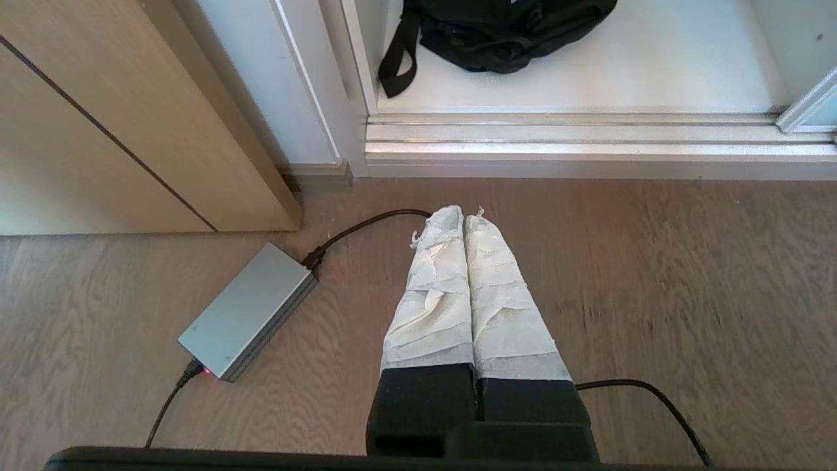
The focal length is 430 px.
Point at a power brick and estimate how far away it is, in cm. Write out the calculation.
Pixel: (248, 311)
Endpoints: (201, 365), (297, 261)
Span in the image = √((297 - 201)² + (365 - 261)²) = 142 px
Physical span ≈ 22.0 cm
Depth = focal length · physical span / span in the image = 430 · 22.0 / 142 = 66.6 cm
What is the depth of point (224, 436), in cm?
67.5
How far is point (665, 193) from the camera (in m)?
0.815
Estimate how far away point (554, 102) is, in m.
0.825
